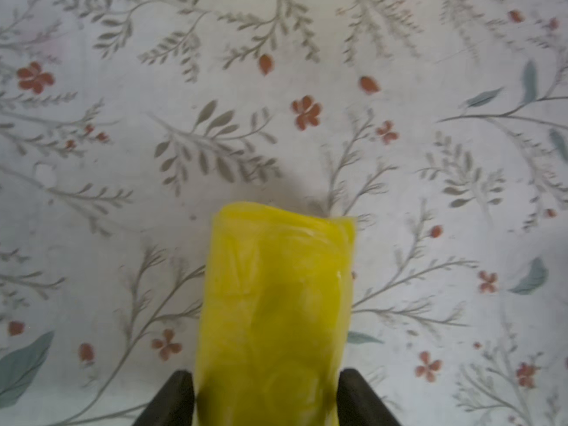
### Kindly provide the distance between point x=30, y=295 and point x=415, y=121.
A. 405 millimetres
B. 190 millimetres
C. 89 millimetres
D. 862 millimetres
B

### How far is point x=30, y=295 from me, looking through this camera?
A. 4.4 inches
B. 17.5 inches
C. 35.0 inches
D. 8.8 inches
A

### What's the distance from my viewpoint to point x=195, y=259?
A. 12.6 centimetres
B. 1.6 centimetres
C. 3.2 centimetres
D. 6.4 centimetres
A

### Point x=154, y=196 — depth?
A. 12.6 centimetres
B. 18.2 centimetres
A

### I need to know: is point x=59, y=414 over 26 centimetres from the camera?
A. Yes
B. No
B

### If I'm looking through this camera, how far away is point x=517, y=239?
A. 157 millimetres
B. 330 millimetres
A

